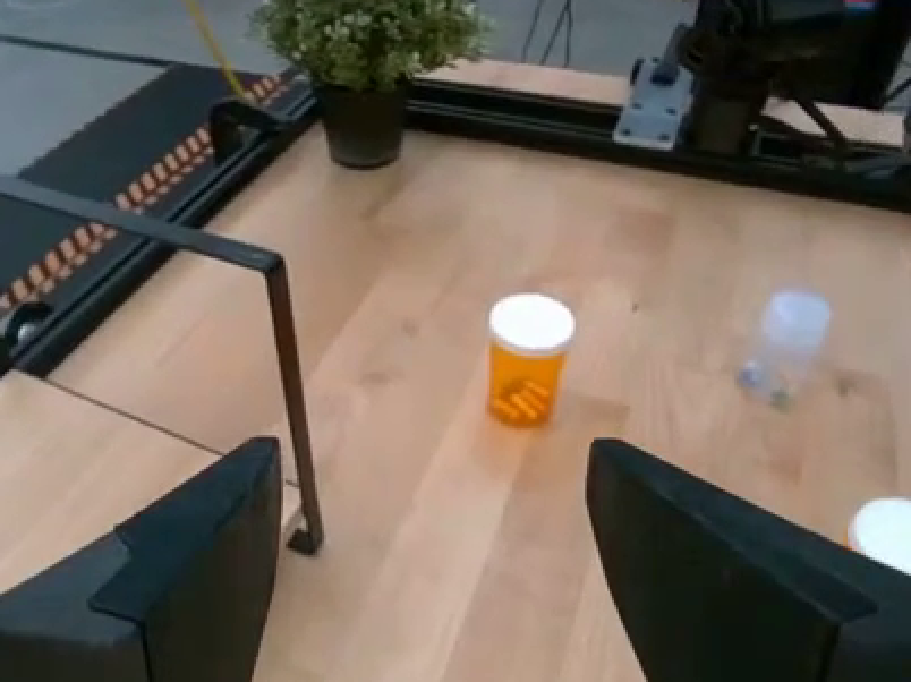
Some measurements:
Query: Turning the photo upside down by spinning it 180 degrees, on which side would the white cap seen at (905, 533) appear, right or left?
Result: left
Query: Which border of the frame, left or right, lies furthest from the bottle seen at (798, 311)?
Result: left
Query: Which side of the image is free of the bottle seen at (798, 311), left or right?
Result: left
